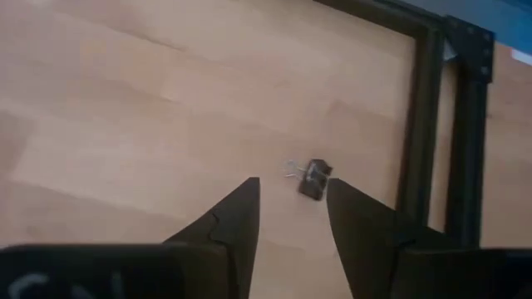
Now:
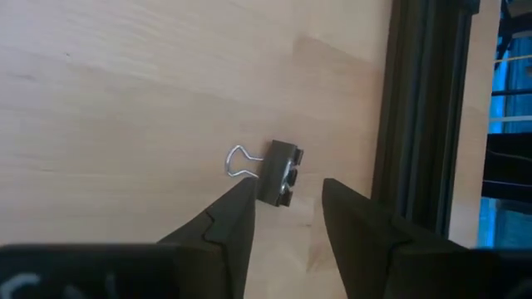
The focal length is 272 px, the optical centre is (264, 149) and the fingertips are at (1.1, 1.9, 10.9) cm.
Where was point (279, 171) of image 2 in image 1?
[316, 177]
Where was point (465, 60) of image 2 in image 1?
[483, 109]
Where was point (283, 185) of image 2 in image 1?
[316, 185]
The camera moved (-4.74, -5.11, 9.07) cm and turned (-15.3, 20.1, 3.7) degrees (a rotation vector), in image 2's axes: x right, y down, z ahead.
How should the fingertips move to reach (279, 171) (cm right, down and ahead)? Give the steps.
Same point in image 1: (316, 177)
Lens distortion: small
Without the rotation = (316, 177) rotated by (15.3, -20.1, -3.7) degrees = (218, 103)
Shift in y = 103 - 171 = -68 px
Pixels from centre = 103 - 149 = -46 px
Depth = (focal length · move down - pixels from centre · move ahead) / shift = (272 · (-5.11) - (-46) · 9.07) / (-68) = (-1389.92 - (-417.22)) / (-68) = -972.7 / (-68) = 14.3 cm
Right of the camera = (x - centre x) · depth / focal length = (279 - 264) · 14.3 / 272 = 0.8 cm
Down from the camera = (y - centre y) · depth / focal length = (171 - 149) · 14.3 / 272 = 1.2 cm
Offset = (right, down, depth) - fingertips = (0.8, 1.2, 14.3) - (1.1, 1.9, 10.9) = (-0.3, -0.7, 3.4) cm
Would the fingertips close on that exact spot? no
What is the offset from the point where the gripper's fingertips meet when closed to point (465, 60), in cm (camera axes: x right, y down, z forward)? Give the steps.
Same point in image 1: (483, 109)
Lens distortion: small
Without the rotation = (483, 109) rotated by (15.3, -20.1, -3.7) degrees = (361, 35)
Shift in x = 361 - 465 = -104 px
Pixels from centre = 361 - 264 = 97 px
Depth = (focal length · move right - pixels from centre · move ahead) / shift = (272 · (-4.74) - 97 · 9.07) / (-104) = (-1289.28 - 879.79) / (-104) = -2169.07 / (-104) = 20.9 cm
Right of the camera ≈ 15.6 cm
Down from the camera ≈ -7.0 cm
Offset = (right, down, depth) - fingertips = (15.6, -7.0, 20.9) - (1.1, 1.9, 10.9) = (14.5, -8.9, 10.0) cm
Would the fingertips close on that exact spot? no
